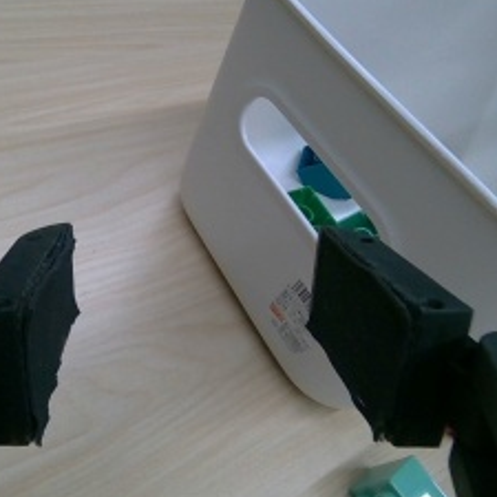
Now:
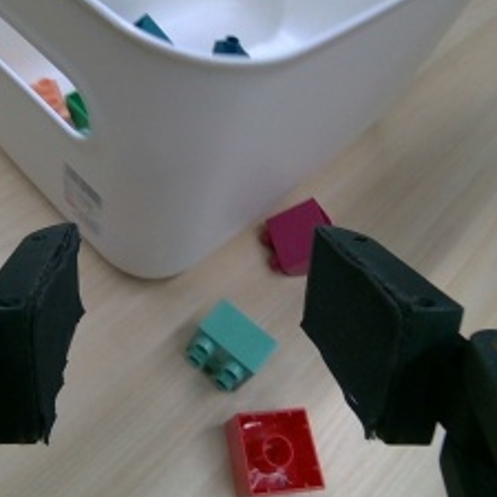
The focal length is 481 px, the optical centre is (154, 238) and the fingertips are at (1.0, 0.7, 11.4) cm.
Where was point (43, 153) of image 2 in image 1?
[266, 258]
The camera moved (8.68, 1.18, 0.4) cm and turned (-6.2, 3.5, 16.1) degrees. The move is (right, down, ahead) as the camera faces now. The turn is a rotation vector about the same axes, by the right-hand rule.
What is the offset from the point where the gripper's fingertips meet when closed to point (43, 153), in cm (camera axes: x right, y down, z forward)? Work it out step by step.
Match in image 1: (266, 258)
Lens distortion: small
Corrected for the turn = (266, 258) rotated by (6.2, -3.5, -16.1) degrees = (230, 179)
Parallax in x = 230 − 43 = 187 px
Pixels from centre = 230 − 154 = 76 px
Depth = (focal length × move right − pixels from centre × move ahead) ÷ parallax = (481 × 8.68 − 76 × 0.4) ÷ 187 = (4175.08 − 30.4) ÷ 187 = 4144.68 ÷ 187 = 22.2 cm
Right of the camera = (x − centre x) × depth ÷ focal length = (43 − 154) × 22.2 ÷ 481 = -5.1 cm
Down from the camera = (y − centre y) × depth ÷ focal length = (153 − 238) × 22.2 ÷ 481 = -3.9 cm
Offset = (right, down, depth) − fingertips = (-5.1, -3.9, 22.2) − (1.0, 0.7, 11.4) = (-6.1, -4.6, 10.8) cm
Between the fingers? no
